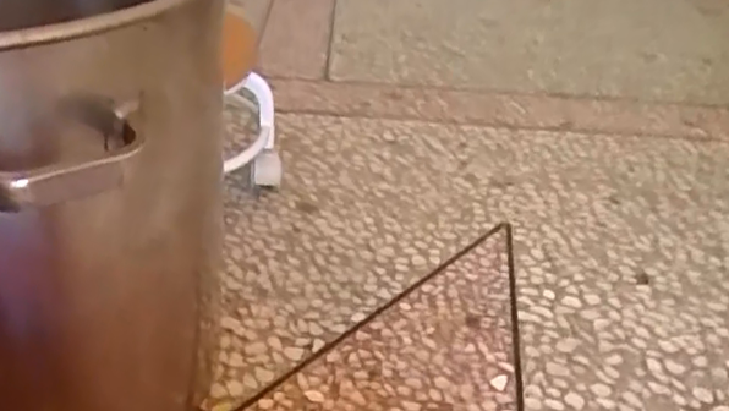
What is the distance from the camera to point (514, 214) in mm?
1053

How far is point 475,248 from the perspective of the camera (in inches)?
38.56

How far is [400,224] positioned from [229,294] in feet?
0.843

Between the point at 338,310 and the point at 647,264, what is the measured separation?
38.9 cm

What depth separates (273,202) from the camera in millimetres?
1052

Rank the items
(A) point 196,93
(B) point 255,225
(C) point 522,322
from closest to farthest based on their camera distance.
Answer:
(A) point 196,93, (C) point 522,322, (B) point 255,225

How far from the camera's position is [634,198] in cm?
111.9

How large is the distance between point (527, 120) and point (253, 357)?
28.81 inches

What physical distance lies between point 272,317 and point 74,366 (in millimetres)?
252

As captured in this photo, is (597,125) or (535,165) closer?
(535,165)

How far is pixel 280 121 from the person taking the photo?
1.315 metres

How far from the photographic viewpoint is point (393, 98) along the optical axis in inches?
56.06

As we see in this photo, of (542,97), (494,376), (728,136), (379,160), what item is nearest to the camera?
(494,376)

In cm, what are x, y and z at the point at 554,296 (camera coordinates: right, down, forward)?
(20.4, 9.9, 90.1)

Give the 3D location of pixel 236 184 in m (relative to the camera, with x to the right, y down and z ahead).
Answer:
(-0.181, -0.030, 1.085)

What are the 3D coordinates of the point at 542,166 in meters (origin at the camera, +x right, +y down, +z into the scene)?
(0.256, -0.058, 1.192)

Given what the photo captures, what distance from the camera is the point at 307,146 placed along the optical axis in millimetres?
1216

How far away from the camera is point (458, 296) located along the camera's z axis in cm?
89.5

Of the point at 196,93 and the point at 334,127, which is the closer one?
the point at 196,93

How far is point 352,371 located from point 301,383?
5.5cm

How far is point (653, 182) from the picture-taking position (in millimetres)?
1170

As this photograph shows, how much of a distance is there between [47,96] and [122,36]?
6.5 cm

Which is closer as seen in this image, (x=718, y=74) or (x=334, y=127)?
(x=334, y=127)
